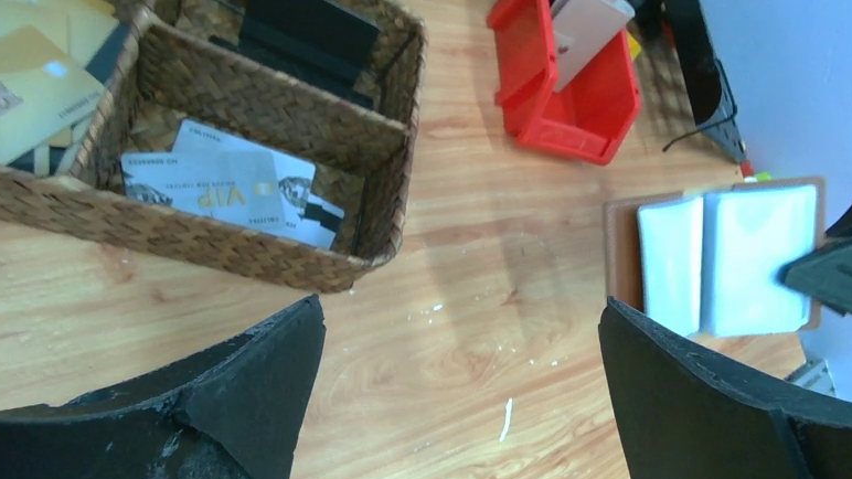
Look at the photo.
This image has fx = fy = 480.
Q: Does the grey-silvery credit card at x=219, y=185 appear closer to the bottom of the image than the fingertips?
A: No.
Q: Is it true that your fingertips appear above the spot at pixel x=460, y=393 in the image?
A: Yes.
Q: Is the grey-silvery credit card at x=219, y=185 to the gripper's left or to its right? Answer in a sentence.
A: To grasp the grey-silvery credit card at x=219, y=185, the jaws have to slide left.
